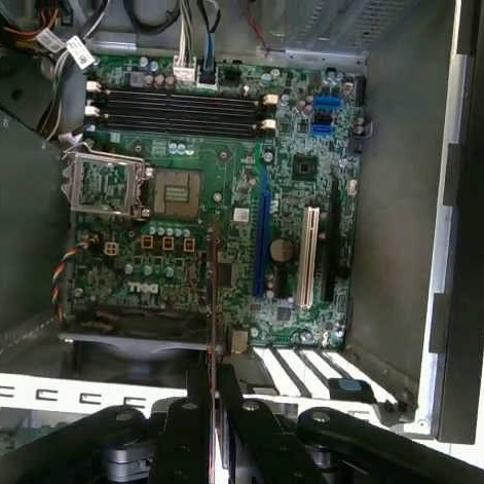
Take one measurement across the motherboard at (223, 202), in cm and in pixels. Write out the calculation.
Real size ≈ 24.3 cm
Opposite edges: (71, 192), (354, 211)
Size in the image = √((354 - 71)² + (211 - 192)²) = 284 px
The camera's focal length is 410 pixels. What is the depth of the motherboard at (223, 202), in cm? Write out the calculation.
Depth = focal length × real size / size in the image = 410 × 24.3 / 284 = 35.1 cm
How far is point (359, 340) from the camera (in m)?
0.339
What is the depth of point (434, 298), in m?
0.207
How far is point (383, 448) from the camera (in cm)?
9.2
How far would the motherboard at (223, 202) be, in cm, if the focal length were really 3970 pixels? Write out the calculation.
Depth = focal length × real size / size in the image = 3970 × 24.3 / 284 = 339.7 cm
